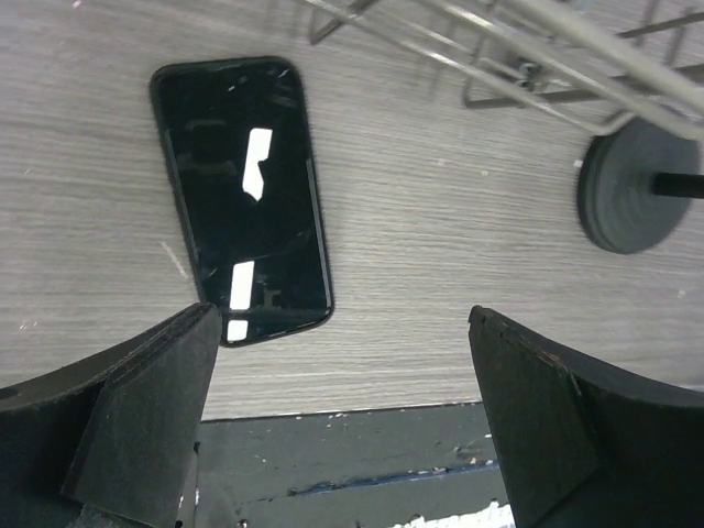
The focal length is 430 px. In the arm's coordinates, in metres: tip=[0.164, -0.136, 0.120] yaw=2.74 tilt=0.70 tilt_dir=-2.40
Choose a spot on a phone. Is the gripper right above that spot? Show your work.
Phone: at (231, 116)
Spot straight below the gripper: (284, 255)
Offset right in the image: about -0.024 m
Offset up in the image: about 0.075 m
Image right, in the arm's axes = (cos(yaw), sin(yaw)) = (cos(2.74), sin(2.74)) = (-0.920, 0.391)
Image up, in the arm's axes = (-sin(yaw), cos(yaw)) = (-0.391, -0.920)
Move = offset right * image right + offset up * image up = -0.024 * (-0.920, 0.391) + 0.075 * (-0.391, -0.920) = (-0.007, -0.078) m
New position = tip + move = (0.164, -0.136) + (-0.007, -0.078) = (0.157, -0.214) m
Length of the move = sqrt((-0.007)^2 + (-0.078)^2) = 0.078 m
Lined up (within 0.02 m)? 0.078 >= 0.02, so no
